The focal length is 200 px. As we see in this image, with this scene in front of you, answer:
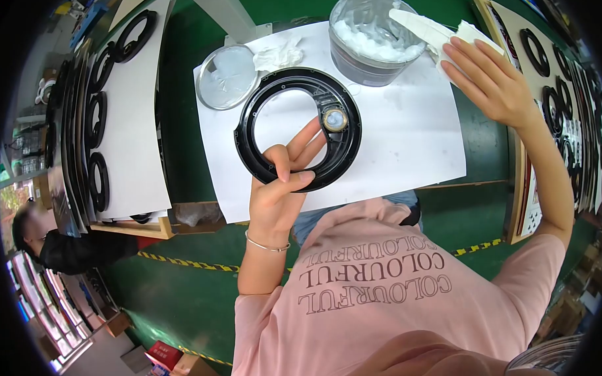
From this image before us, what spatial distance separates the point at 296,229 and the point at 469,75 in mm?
491

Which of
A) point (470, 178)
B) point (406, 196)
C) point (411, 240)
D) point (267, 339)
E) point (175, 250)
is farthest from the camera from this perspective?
point (175, 250)

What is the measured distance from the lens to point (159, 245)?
1326 mm

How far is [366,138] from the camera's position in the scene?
1.002 ft

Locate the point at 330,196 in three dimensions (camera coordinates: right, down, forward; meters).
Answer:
(0.049, 0.014, 0.335)

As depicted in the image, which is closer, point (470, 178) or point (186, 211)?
point (470, 178)

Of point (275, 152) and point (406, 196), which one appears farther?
point (406, 196)

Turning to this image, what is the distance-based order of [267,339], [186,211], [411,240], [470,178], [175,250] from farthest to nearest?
[175,250] → [186,211] → [470,178] → [411,240] → [267,339]

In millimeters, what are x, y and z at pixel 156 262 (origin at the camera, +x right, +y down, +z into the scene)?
(-1322, 666, 1403)

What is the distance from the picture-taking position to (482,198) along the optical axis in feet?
3.195

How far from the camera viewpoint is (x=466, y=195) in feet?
3.346

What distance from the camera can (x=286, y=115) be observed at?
12.65 inches

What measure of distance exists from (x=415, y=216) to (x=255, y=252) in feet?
1.099

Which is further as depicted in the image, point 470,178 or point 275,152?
point 470,178

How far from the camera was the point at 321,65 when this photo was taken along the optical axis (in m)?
0.290

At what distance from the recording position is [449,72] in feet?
0.507

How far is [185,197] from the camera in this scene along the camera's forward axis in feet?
1.276

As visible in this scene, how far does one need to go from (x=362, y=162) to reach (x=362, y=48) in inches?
7.00

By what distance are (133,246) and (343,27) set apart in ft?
4.335

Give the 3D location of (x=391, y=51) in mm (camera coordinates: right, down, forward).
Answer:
(109, -169, 190)

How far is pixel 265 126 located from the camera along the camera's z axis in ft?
1.073

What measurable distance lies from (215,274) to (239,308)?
47.26 inches

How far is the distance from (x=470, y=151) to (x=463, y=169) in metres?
0.040
